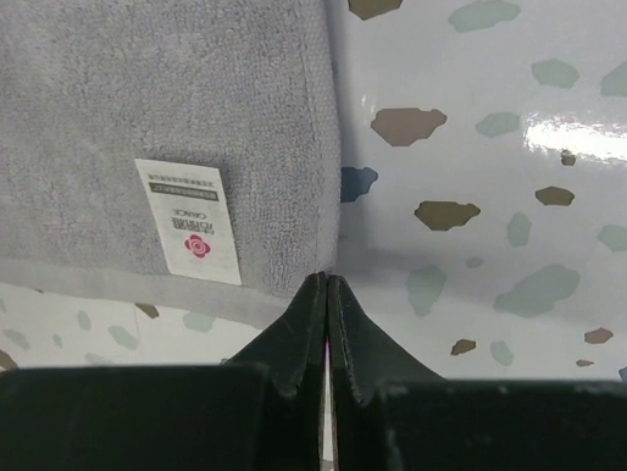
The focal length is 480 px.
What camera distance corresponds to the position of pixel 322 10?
0.414 feet

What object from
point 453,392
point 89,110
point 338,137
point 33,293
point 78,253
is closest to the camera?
point 453,392

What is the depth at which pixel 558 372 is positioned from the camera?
0.17m

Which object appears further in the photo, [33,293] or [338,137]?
[33,293]

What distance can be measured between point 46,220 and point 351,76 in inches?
5.49

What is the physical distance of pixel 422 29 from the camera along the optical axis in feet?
0.41

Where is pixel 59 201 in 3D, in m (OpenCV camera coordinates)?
(-0.099, -0.013, 0.190)

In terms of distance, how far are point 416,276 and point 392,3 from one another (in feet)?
0.28

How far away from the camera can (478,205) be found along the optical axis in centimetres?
14.3

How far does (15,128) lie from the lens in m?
0.18

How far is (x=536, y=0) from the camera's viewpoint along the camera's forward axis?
0.371 feet

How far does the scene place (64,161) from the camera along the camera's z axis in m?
0.18

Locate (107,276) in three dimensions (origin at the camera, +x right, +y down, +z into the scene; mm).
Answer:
(-86, 17, 204)

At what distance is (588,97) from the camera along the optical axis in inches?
4.73

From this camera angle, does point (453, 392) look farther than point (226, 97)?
No

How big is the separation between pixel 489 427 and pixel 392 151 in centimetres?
11.8

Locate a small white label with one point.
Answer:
[192, 219]

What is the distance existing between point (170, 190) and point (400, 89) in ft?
0.28
